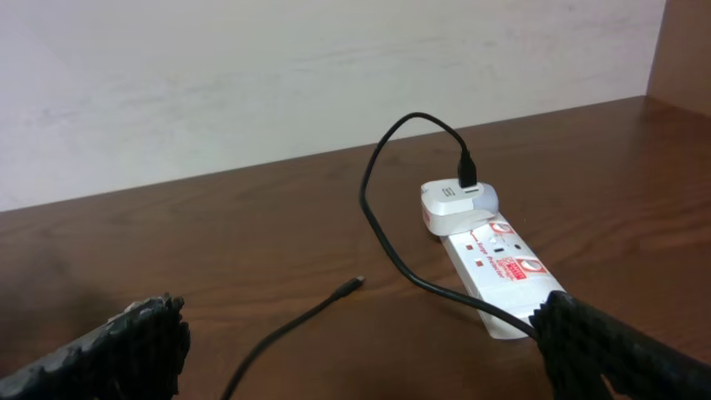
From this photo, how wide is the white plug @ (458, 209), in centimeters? around 7.0 cm
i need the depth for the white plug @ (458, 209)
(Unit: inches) around 13.0 in
